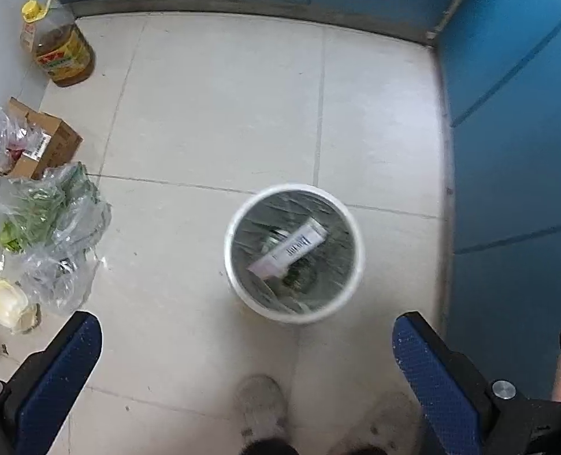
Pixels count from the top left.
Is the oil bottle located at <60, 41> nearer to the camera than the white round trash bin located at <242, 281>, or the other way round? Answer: the white round trash bin
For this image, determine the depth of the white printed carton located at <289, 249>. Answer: 76.4 cm
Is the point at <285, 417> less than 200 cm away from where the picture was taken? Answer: yes
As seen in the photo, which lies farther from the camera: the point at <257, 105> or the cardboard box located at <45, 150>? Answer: the point at <257, 105>
